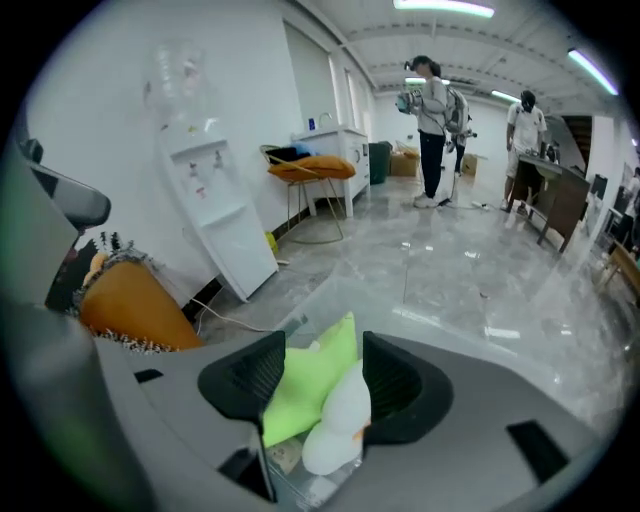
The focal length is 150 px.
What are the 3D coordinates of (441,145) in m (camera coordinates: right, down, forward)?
(1.117, -1.092, 1.032)

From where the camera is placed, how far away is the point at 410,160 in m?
2.612

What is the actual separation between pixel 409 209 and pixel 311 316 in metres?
1.588

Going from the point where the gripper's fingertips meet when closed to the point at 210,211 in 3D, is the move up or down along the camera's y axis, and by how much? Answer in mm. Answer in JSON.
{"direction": "up", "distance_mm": 249}

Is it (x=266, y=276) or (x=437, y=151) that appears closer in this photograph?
(x=266, y=276)

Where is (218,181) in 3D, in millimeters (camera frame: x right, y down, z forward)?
(-447, -324, 515)

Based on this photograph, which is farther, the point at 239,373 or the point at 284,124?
the point at 284,124

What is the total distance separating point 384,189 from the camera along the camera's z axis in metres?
2.199

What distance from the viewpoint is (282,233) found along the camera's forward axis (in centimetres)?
136.6

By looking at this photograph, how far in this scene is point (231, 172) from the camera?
550 mm

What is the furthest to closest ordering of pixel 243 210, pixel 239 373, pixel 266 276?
1. pixel 266 276
2. pixel 243 210
3. pixel 239 373

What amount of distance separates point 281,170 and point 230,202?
1.333ft

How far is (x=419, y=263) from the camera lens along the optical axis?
817 mm

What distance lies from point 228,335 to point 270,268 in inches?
17.41

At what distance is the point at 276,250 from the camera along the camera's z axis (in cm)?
115.6

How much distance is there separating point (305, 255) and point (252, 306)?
0.488 meters

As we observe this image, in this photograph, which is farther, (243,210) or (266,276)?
(266,276)

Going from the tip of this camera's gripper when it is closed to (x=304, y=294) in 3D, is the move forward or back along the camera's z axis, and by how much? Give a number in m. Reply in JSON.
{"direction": "forward", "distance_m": 0.670}

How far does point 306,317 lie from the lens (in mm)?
363

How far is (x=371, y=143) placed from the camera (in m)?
1.932

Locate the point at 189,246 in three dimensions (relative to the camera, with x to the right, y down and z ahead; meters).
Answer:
(-0.758, -0.069, 0.676)

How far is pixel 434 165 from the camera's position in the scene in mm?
1205

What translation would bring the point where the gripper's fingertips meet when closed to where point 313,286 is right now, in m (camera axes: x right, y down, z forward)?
(-0.057, 0.098, 0.706)

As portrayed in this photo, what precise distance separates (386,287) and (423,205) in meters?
1.319

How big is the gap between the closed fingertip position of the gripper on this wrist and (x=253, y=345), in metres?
0.046

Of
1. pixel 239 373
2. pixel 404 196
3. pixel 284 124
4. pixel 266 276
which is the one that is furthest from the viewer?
pixel 404 196

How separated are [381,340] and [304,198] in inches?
65.03
